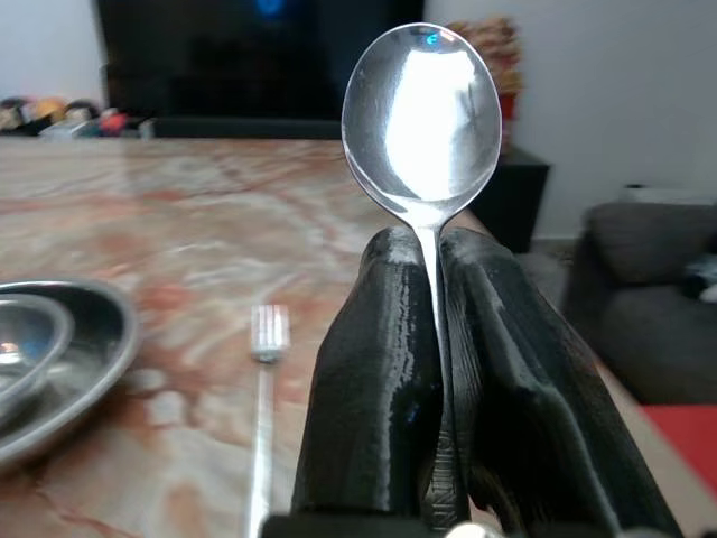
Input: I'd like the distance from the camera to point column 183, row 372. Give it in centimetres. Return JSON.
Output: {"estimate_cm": 31.2}
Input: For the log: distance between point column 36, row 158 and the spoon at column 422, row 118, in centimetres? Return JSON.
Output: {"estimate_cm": 94.1}
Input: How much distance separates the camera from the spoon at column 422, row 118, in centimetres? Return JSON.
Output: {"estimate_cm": 11.9}
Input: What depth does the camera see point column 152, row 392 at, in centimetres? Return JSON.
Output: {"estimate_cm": 29.4}
